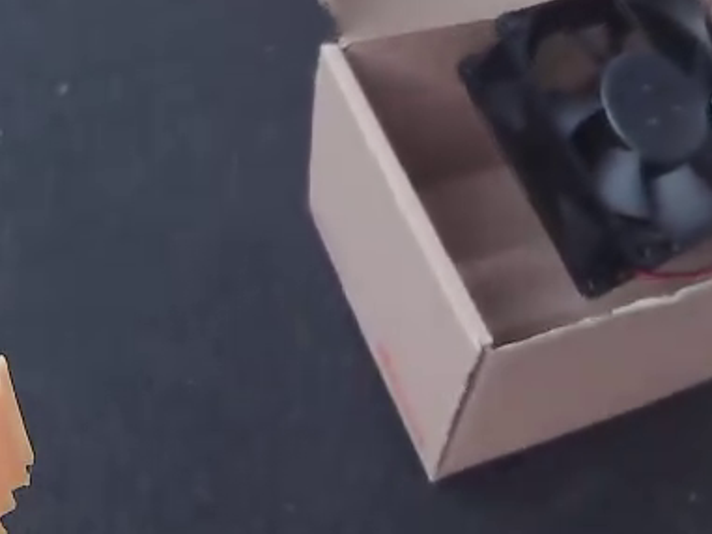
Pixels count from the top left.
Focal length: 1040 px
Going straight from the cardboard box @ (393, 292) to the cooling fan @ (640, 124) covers 9.7 centimeters.
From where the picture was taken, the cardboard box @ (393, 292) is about 33.4 centimeters away.
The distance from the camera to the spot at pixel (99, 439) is 34.8 centimeters.
